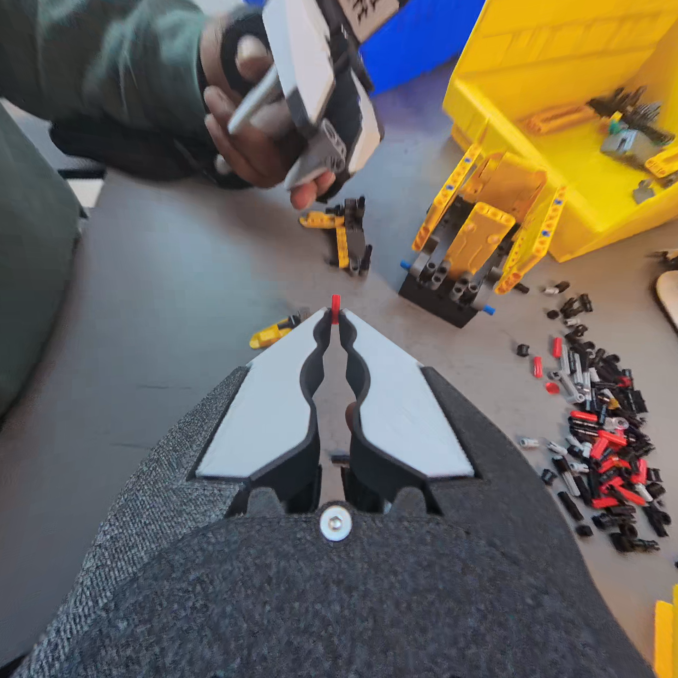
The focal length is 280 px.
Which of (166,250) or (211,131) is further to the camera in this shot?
(166,250)

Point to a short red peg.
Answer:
(335,309)

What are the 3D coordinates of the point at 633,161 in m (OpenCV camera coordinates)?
(0.327, -0.197, 0.316)

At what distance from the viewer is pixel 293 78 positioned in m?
0.098

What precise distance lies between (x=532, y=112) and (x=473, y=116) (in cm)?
14.1

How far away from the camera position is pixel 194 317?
20.9 cm

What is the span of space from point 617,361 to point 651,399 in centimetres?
3.5

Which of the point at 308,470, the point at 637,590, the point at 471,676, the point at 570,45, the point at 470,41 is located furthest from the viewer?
the point at 570,45

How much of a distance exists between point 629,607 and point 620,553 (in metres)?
0.025

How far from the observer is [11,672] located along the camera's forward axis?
12.5cm

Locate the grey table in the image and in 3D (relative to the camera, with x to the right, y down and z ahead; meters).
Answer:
(165,293), at (-0.131, -0.034, 0.214)

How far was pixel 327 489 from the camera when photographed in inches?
6.76

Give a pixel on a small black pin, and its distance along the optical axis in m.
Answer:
[339,458], 0.177 m

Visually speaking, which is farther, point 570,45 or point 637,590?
point 570,45

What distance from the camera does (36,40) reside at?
0.206 metres

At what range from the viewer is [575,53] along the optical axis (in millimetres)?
295

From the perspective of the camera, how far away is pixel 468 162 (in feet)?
0.621

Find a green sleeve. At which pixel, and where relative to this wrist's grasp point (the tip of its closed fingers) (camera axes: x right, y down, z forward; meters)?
(110,62), offset (-0.164, -0.183, 0.051)

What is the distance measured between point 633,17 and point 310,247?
16.11 inches

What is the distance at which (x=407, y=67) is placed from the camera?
33.1cm

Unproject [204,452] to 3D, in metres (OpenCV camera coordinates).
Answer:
(-0.032, 0.027, 0.068)
